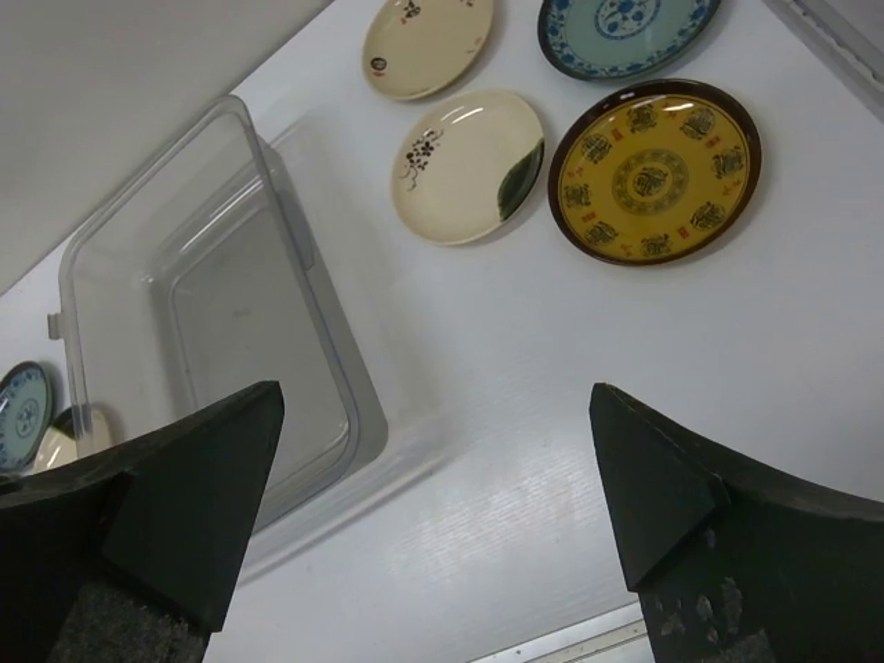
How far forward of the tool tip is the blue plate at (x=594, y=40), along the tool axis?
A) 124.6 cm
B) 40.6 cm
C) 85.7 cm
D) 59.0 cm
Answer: B) 40.6 cm
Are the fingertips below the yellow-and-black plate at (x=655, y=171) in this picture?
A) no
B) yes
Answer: B) yes
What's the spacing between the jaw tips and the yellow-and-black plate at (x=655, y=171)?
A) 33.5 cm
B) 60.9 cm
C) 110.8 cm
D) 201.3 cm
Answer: A) 33.5 cm
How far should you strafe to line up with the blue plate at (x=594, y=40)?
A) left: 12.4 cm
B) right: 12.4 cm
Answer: B) right: 12.4 cm
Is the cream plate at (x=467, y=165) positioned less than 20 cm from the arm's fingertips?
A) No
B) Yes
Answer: A) No
